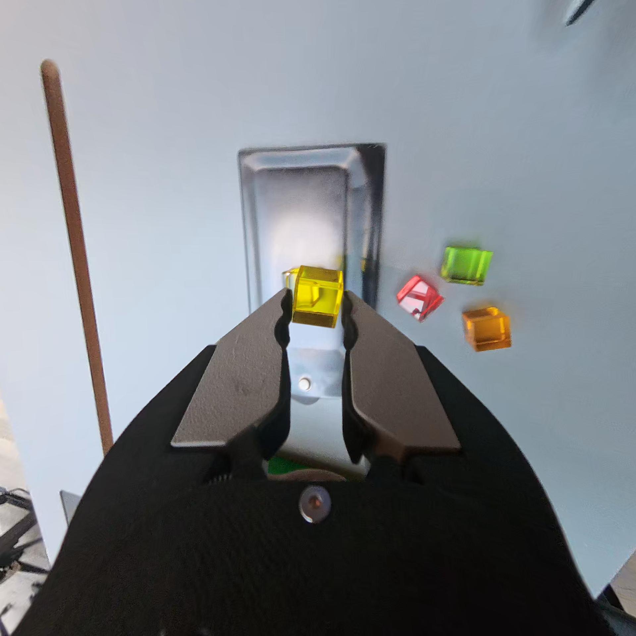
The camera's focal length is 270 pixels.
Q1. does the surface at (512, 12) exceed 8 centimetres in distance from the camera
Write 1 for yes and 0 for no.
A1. 1

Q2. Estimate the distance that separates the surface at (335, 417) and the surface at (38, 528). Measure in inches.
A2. ~117.4 inches

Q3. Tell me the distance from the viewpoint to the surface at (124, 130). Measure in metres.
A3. 0.229 metres or so.

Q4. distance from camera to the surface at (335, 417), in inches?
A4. About 10.9 inches from the camera.

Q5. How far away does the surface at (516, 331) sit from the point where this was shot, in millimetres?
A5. It's roughly 216 millimetres from the lens.

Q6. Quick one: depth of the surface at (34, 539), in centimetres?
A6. Maybe 192.5 centimetres.

